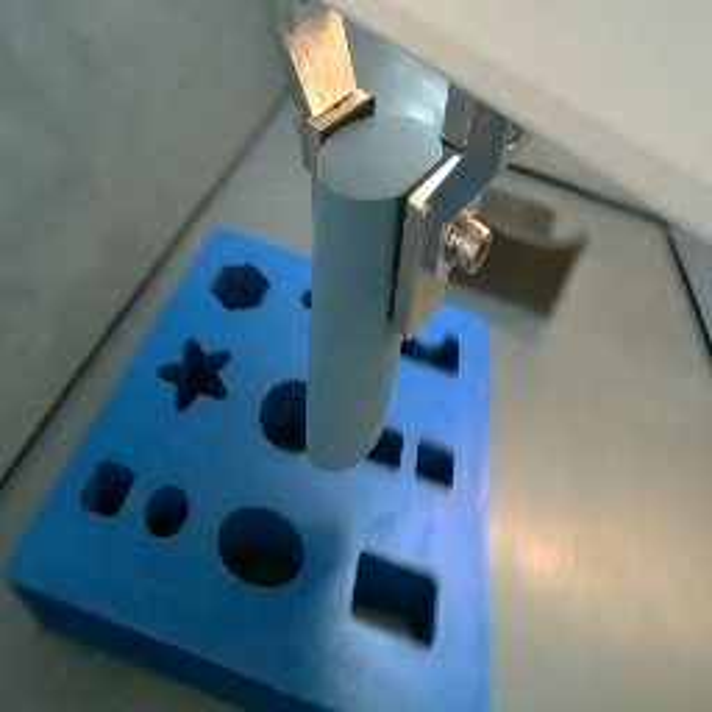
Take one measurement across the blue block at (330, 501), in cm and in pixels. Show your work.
Physical span: about 22.4 cm
Opposite edges: (98, 420), (484, 555)
Span in the image = sqrt((484 - 98)^2 + (555 - 420)^2) = 409 px
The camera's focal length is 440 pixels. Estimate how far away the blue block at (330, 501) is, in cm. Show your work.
Distance = focal length * physical span / span in the image = 440 * 22.4 / 409 = 24.1 cm
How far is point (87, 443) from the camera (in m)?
0.240
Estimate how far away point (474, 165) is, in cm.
10.1
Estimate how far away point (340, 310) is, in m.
0.134
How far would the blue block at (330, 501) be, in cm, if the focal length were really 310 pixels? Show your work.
Distance = focal length * physical span / span in the image = 310 * 22.4 / 409 = 17.0 cm
